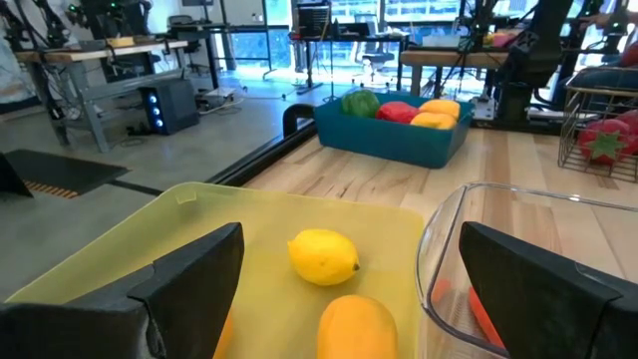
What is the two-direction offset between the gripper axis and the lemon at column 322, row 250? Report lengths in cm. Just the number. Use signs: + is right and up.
[-1.0, -9.3]
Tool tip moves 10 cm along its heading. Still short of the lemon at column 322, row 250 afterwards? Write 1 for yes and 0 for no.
1
